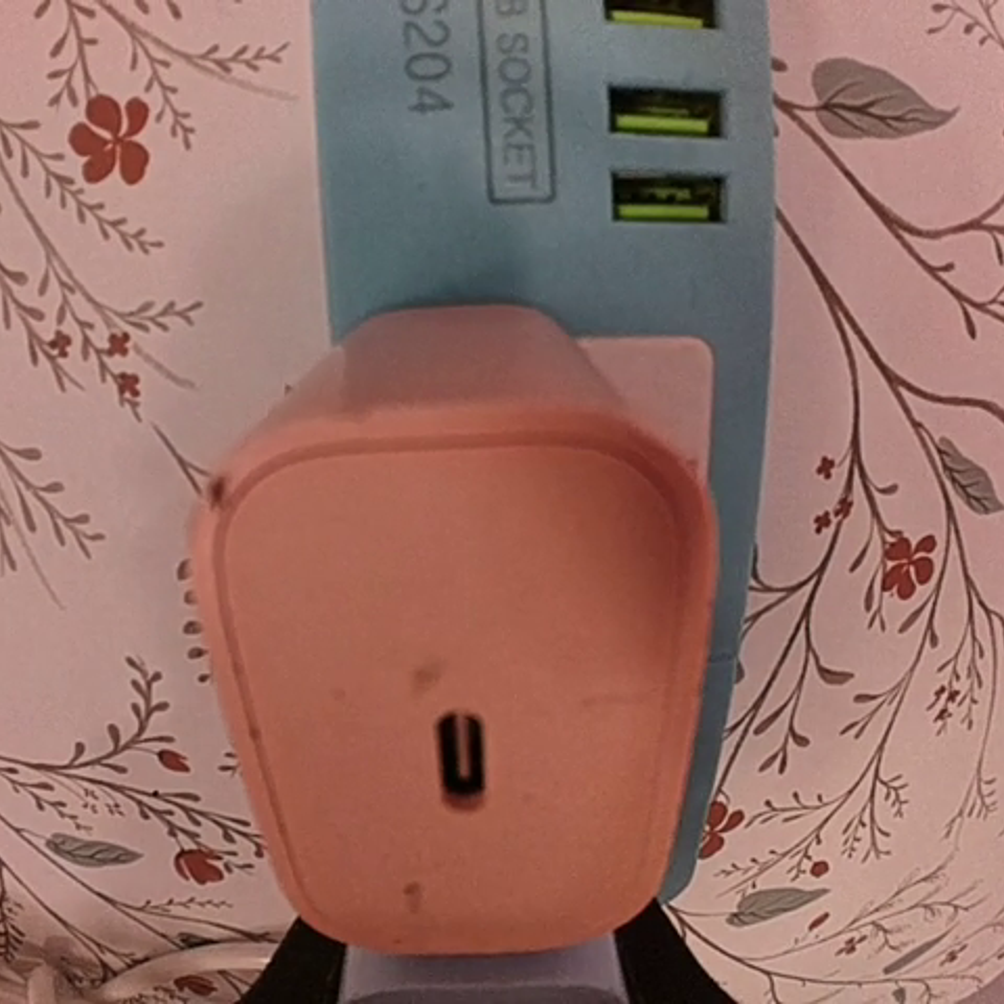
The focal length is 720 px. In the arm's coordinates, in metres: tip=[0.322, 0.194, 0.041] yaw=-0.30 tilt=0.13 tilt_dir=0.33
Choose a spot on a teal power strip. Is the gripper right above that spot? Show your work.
Teal power strip: at (563, 157)
Spot straight below the gripper: (456, 715)
Offset right in the picture ≈ 0.011 m
Offset up in the picture ≈ 0.091 m
Picture right, in the arm's axes = (cos(yaw), sin(yaw)) = (cos(-0.30), sin(-0.30)) = (0.955, -0.296)
Picture up, in the arm's axes = (-sin(yaw), cos(yaw)) = (0.296, 0.955)
Move = offset right × picture right + offset up × picture up = 0.011 × (0.955, -0.296) + 0.091 × (0.296, 0.955) = (0.037, 0.084) m
Goal = tip + move = (0.322, 0.194) + (0.037, 0.084) = (0.359, 0.278) m
Length of the move = √(0.037² + 0.084²) = 0.092 m
Lined up (within 0.02 m)? 0.092 ≥ 0.02, so no
